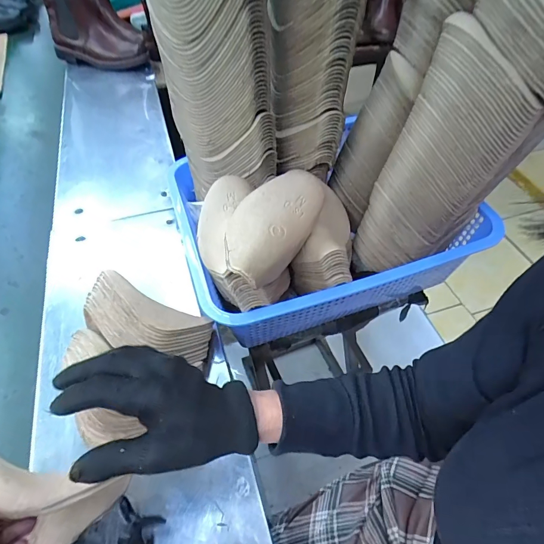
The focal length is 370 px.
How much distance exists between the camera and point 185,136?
50.9cm

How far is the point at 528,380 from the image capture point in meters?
0.205

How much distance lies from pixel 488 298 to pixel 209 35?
55.43 inches

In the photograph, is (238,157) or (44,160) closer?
(238,157)

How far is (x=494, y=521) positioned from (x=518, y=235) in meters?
1.597

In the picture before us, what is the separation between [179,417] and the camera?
0.272 m

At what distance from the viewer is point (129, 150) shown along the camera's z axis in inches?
31.16

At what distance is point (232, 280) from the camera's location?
1.355 feet

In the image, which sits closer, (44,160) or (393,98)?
(393,98)

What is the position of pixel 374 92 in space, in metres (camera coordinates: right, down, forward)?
(0.132, -0.232, 0.476)

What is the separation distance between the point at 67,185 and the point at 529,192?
1813 mm

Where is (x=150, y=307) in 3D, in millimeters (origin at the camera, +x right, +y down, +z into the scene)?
(-141, 41, 429)

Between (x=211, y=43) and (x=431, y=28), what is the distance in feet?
0.761

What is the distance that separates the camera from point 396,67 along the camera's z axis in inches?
17.14

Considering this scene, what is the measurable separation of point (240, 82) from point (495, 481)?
412 millimetres

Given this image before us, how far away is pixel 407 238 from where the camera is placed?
503 mm

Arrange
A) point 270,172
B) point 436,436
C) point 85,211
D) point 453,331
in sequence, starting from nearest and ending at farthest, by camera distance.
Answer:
1. point 436,436
2. point 270,172
3. point 85,211
4. point 453,331

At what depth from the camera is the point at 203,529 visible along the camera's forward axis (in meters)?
0.368

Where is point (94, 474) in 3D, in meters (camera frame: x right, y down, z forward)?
(-0.126, 0.144, 0.262)

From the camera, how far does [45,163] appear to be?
791 millimetres

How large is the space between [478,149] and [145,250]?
1.598 ft

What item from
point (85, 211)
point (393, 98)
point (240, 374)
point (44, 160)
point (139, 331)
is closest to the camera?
point (139, 331)

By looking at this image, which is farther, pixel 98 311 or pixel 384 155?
pixel 384 155
